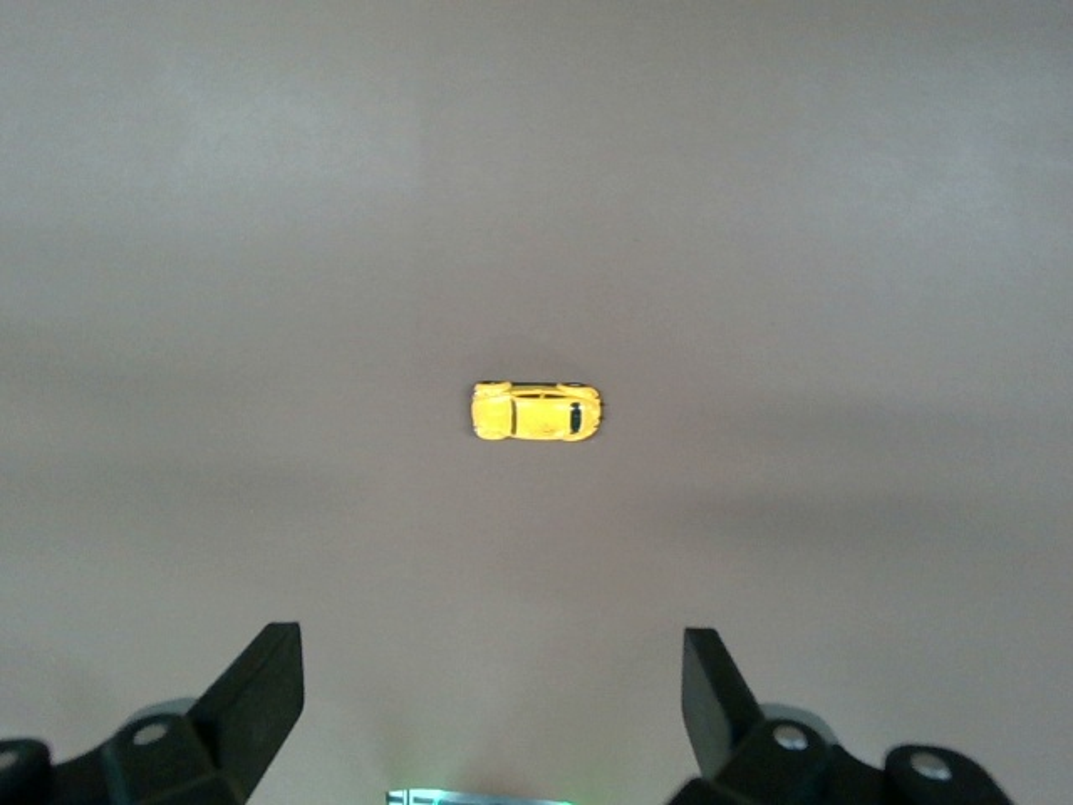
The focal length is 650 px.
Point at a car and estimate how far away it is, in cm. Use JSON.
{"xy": [545, 411], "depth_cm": 51.5}
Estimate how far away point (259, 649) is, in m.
0.14
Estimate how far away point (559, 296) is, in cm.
52.5
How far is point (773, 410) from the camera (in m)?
0.54
